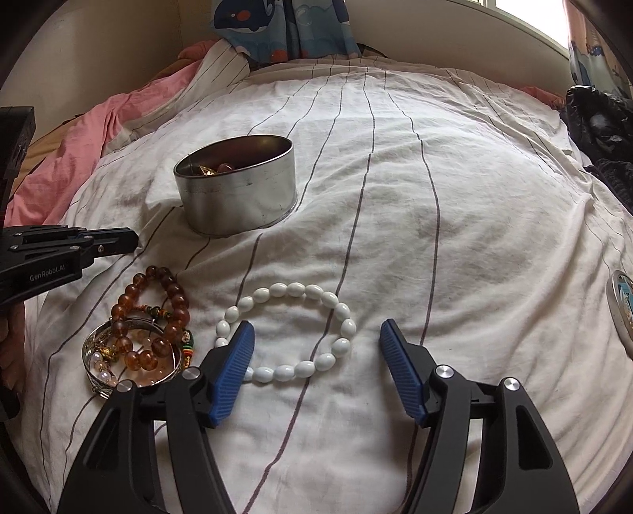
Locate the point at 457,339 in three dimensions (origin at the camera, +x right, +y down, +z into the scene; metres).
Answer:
(0.072, 0.038, 0.108)

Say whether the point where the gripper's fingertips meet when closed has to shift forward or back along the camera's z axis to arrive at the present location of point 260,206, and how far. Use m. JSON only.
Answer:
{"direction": "forward", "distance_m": 0.032}

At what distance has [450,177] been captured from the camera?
0.180 m

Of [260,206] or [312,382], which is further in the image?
[260,206]

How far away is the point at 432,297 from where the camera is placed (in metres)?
0.124

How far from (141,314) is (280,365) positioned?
0.104m

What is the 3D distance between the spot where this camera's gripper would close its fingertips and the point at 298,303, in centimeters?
2.0

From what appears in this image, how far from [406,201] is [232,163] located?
16.1 cm

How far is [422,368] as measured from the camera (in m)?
0.077

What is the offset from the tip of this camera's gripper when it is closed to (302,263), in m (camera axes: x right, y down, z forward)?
(-0.010, -0.038, 0.013)

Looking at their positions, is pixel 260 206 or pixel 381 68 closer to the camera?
pixel 260 206

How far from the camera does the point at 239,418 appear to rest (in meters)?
0.093

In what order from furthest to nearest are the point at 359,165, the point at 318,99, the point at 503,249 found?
the point at 318,99 → the point at 359,165 → the point at 503,249

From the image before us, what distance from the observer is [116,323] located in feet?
0.366

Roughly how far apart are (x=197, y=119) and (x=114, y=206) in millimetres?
298

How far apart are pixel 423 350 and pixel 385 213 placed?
0.097m

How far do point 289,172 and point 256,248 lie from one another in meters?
0.064

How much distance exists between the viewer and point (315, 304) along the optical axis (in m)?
0.129

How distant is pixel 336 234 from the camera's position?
0.151 m

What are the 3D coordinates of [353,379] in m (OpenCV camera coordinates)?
(0.016, 0.053, 0.105)

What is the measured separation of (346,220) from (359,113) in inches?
12.02

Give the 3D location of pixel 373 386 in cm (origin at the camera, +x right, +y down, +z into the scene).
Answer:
(2.5, 5.6, 10.1)

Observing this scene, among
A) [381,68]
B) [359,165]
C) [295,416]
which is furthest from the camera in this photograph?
[381,68]

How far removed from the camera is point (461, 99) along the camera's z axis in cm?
44.4

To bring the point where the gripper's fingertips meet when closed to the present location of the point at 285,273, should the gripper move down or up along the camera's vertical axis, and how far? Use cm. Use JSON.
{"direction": "up", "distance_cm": 3.2}

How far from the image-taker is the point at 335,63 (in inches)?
23.86

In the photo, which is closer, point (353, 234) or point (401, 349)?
point (401, 349)
